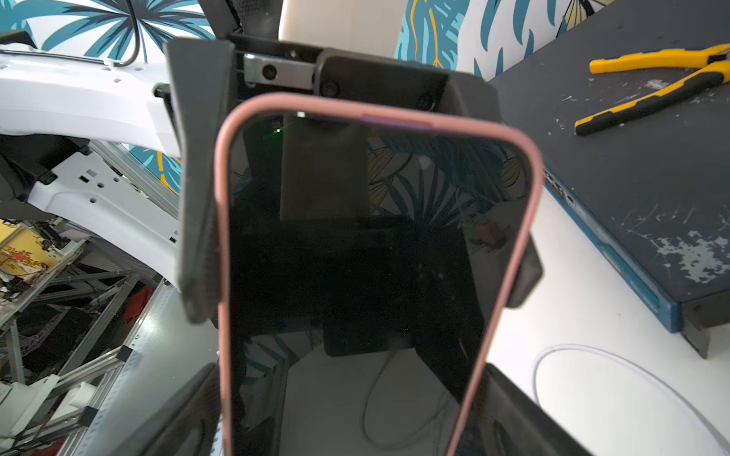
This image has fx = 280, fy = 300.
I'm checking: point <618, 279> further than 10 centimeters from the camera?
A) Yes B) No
A

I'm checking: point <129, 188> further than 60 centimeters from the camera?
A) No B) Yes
A

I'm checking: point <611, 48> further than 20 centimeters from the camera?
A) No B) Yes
B

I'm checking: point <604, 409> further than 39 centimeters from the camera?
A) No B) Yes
A

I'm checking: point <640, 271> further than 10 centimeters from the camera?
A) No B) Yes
B

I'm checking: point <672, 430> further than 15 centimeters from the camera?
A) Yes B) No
A

